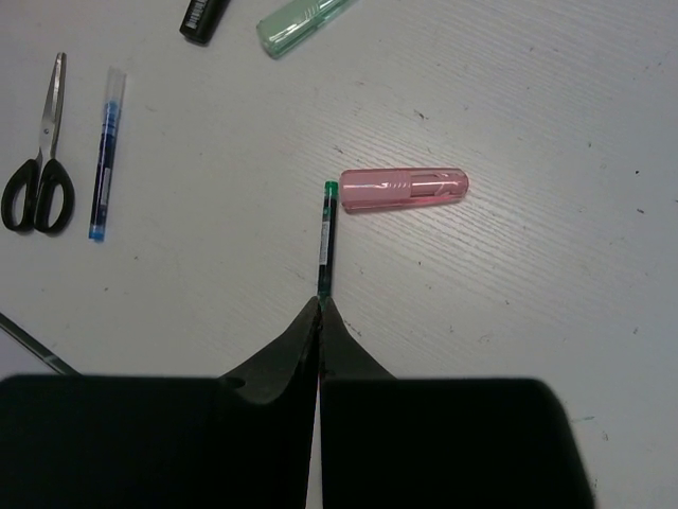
Tell me how far into the scene the scissors at <40, 180> sits, measured from the camera.
34.2 centimeters
How far must I translate sideways so my jaws align with the scissors at <40, 180>?
left 24.4 centimeters
Quick check: the pale green highlighter at <281, 31> or the blue pen at <117, 76>, which is closer to the claw?
the pale green highlighter
Tell the distance of the fingers tips to the pink highlighter at <366, 190>.
14.7 centimeters
aim check on the slim green pen at <325, 264>, tolerance 4 centimeters
Write 1 for yes and 0 for no.
0
Suppose you drive the end effector forward by 7.6 centimeters. Would you still come up short of the slim green pen at <325, 264>? Write 1 for yes and 0 for no.
1
